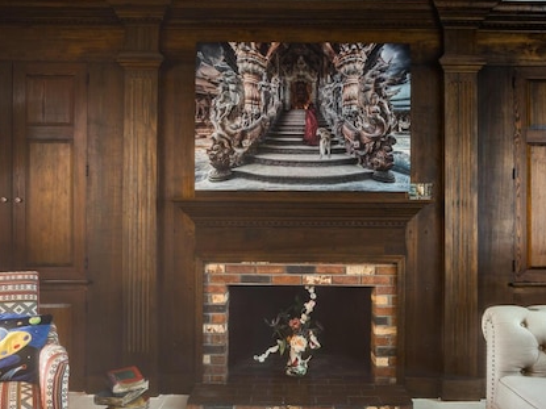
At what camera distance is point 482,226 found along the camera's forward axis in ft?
11.7

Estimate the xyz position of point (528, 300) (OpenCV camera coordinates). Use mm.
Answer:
(1724, 648, 3547)

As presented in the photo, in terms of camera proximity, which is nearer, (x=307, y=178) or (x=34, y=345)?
(x=34, y=345)

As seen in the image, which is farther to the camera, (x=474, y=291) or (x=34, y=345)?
(x=474, y=291)

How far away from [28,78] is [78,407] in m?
2.19

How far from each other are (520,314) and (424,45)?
6.19ft

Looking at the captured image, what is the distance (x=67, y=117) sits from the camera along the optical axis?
3698mm

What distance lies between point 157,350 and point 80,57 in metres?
2.05

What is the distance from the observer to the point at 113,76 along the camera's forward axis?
369cm

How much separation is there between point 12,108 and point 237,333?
2.21 meters

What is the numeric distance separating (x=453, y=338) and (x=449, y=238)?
0.66 m

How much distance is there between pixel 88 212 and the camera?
3693 mm

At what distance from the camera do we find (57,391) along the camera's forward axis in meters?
2.42

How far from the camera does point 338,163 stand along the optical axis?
3.58 m

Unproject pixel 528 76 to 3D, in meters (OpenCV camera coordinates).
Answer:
(1.74, -0.87, 3.55)

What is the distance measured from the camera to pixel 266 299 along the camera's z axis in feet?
13.1

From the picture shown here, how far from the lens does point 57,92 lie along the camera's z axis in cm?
370

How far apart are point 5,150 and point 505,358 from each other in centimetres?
334

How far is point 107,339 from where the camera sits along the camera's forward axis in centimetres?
370

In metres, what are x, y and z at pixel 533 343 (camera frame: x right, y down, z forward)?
(1.30, 0.70, 2.63)

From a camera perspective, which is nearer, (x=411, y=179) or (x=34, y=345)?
(x=34, y=345)
